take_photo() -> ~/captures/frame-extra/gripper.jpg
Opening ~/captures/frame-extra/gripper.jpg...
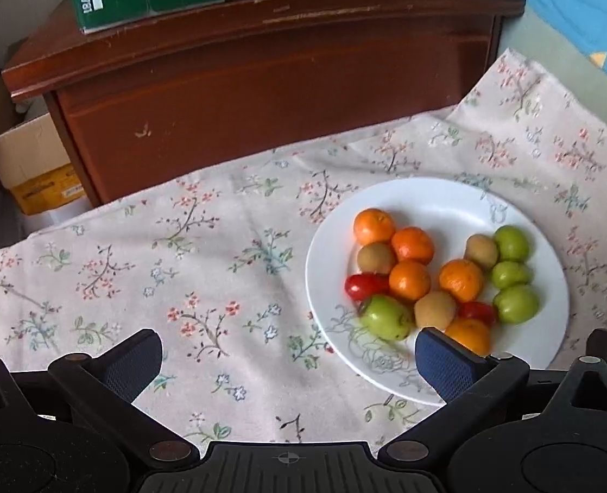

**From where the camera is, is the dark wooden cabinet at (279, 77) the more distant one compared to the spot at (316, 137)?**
No.

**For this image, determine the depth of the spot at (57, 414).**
8.0 cm.

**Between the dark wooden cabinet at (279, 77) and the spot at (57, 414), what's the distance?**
31.7 cm.

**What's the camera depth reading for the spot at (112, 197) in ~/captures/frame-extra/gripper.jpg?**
35.6 cm.

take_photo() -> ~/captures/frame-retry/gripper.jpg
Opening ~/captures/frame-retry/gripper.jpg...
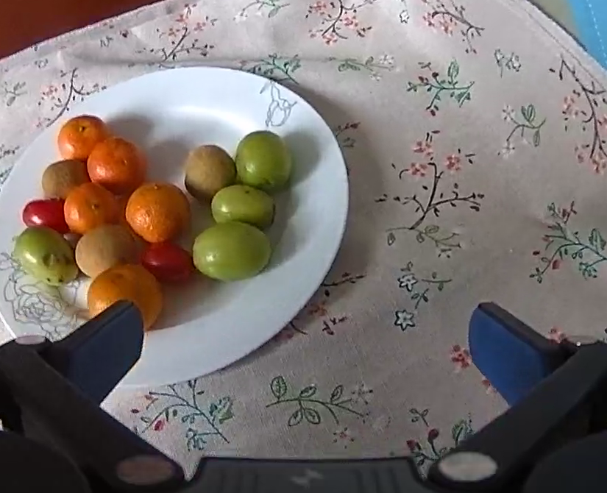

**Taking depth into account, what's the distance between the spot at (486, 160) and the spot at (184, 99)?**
18.7 cm.

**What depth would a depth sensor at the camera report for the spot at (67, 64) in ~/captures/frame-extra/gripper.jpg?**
23.9 cm.

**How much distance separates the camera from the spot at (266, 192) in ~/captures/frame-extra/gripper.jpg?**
35.5 cm.

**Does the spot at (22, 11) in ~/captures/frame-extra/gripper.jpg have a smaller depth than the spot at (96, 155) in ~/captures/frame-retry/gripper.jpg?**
No.

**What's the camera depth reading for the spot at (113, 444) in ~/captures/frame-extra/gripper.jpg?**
5.9 cm.

